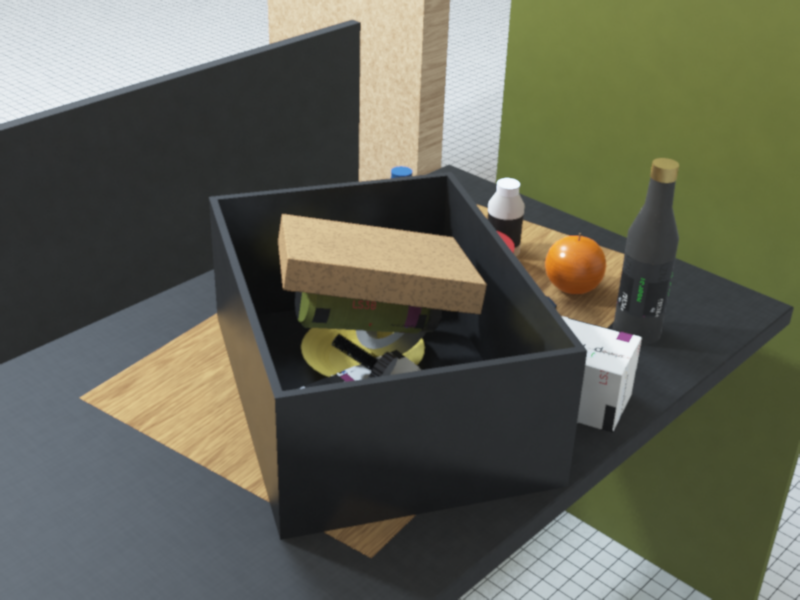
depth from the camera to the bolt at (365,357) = 113.0 cm.
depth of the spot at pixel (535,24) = 174.0 cm.
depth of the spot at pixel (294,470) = 101.5 cm.
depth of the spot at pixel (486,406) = 104.2 cm.
